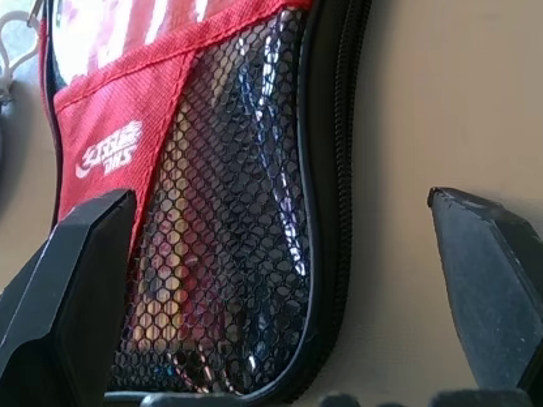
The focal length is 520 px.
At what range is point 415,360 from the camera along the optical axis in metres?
0.123

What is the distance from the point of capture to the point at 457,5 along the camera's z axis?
5.67 inches

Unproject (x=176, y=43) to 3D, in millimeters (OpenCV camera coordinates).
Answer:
(-34, -58, 182)

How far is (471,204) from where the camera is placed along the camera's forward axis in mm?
109

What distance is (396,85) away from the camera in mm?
148

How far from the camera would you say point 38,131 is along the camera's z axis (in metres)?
0.244

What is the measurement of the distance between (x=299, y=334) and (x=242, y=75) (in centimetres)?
8.1

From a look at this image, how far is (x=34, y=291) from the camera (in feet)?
0.268

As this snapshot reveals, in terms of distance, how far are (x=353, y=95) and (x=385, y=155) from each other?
2.2 cm

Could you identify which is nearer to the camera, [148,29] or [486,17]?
[486,17]

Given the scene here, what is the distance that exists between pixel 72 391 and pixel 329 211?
0.260 ft

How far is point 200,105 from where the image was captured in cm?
16.8

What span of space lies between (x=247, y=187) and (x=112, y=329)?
6.1 centimetres

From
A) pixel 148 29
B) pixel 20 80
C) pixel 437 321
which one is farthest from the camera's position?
pixel 20 80

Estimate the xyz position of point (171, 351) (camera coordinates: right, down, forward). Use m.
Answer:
(-0.028, 0.042, 0.147)

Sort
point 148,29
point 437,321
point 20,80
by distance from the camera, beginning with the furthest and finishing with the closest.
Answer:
point 20,80, point 148,29, point 437,321

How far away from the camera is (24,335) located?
0.074 m

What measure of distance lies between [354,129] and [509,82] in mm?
42

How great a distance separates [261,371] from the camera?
0.441ft

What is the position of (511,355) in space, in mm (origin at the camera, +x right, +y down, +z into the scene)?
(39, 25, 88)

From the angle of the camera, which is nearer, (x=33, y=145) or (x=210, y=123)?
(x=210, y=123)

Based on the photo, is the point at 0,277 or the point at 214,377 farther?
the point at 0,277

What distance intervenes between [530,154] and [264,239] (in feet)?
0.227
